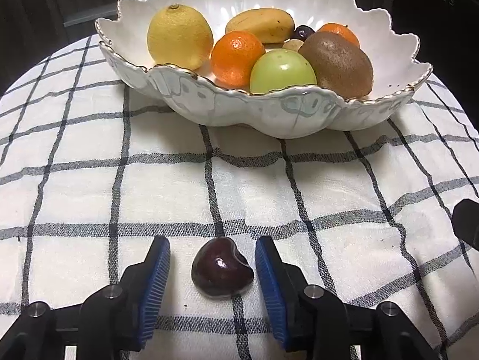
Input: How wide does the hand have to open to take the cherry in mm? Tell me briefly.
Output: Around 26 millimeters, I'd say.
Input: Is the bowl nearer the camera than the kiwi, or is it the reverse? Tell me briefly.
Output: Closer: the bowl
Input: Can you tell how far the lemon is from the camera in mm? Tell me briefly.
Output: Around 179 millimeters.
